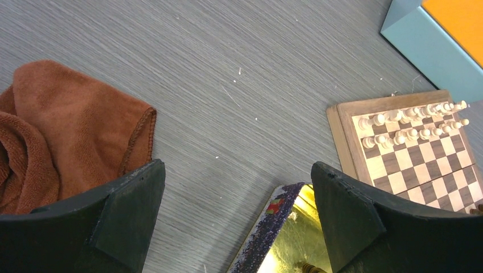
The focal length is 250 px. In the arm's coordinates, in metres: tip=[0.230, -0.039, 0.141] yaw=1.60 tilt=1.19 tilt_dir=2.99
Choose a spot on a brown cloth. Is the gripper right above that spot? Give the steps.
Brown cloth: pixel (77, 127)
Where the gripper would land: (190, 185)
Error right in the picture ≈ -0.103 m
Error up in the picture ≈ 0.039 m
Picture right, in the arm's axes = (cos(yaw), sin(yaw)) = (cos(1.60), sin(1.60)) = (-0.029, 1.000)
Picture up, in the arm's axes = (-sin(yaw), cos(yaw)) = (-1.000, -0.029)
Move = error right · picture right + error up · picture up = -0.103 · (-0.029, 1.000) + 0.039 · (-1.000, -0.029) = (-0.036, -0.104) m
New position = tip + move = (0.230, -0.039) + (-0.036, -0.104) = (0.194, -0.143) m
Distance to move = √((-0.036)² + (-0.104)²) = 0.110 m
Lined up (within 0.02 m)? 0.110 ≥ 0.02, so no
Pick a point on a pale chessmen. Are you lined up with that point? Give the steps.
Pale chessmen: pixel (369, 141)
Where the gripper would land: (190, 185)
Error right in the picture ≈ 0.236 m
Error up in the picture ≈ 0.064 m
Picture right, in the arm's axes = (cos(yaw), sin(yaw)) = (cos(1.60), sin(1.60)) = (-0.029, 1.000)
Picture up, in the arm's axes = (-sin(yaw), cos(yaw)) = (-1.000, -0.029)
Move = error right · picture right + error up · picture up = 0.236 · (-0.029, 1.000) + 0.064 · (-1.000, -0.029) = (-0.071, 0.234) m
New position = tip + move = (0.230, -0.039) + (-0.071, 0.234) = (0.159, 0.195) m
Distance to move = √((-0.071)² + 0.234²) = 0.245 m
Lined up (within 0.02 m)? 0.245 ≥ 0.02, so no
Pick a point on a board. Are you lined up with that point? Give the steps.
Board: pixel (400, 168)
Where the gripper would land: (190, 185)
Error right in the picture ≈ 0.300 m
Error up in the picture ≈ 0.032 m
Picture right, in the arm's axes = (cos(yaw), sin(yaw)) = (cos(1.60), sin(1.60)) = (-0.029, 1.000)
Picture up, in the arm's axes = (-sin(yaw), cos(yaw)) = (-1.000, -0.029)
Move = error right · picture right + error up · picture up = 0.300 · (-0.029, 1.000) + 0.032 · (-1.000, -0.029) = (-0.041, 0.299) m
New position = tip + move = (0.230, -0.039) + (-0.041, 0.299) = (0.189, 0.260) m
Distance to move = √((-0.041)² + 0.299²) = 0.302 m
Lined up (within 0.02 m)? 0.302 ≥ 0.02, so no
